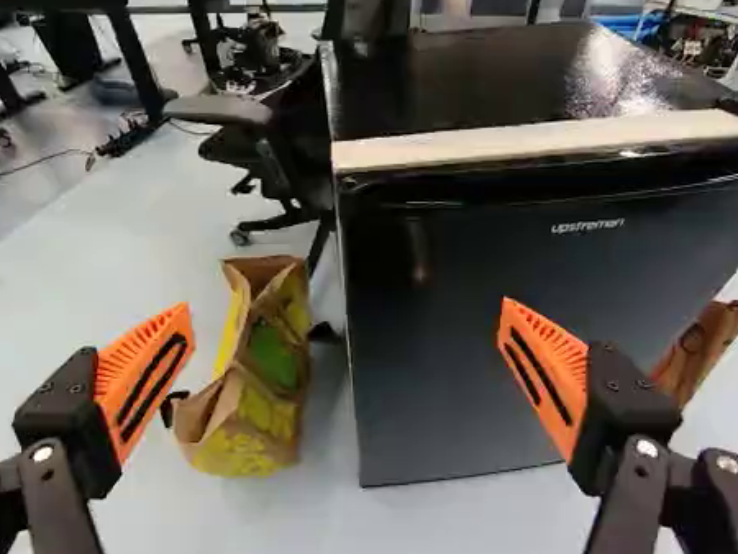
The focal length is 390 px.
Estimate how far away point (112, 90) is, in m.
2.687
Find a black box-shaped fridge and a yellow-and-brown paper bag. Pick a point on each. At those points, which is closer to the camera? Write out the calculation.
Black box-shaped fridge: pixel (453, 374), depth ≈ 52.8 cm
Yellow-and-brown paper bag: pixel (256, 384), depth ≈ 82.1 cm
Depths: 52.8 < 82.1
Closer: black box-shaped fridge
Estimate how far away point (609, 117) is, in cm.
38.6
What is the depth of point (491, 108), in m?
0.410
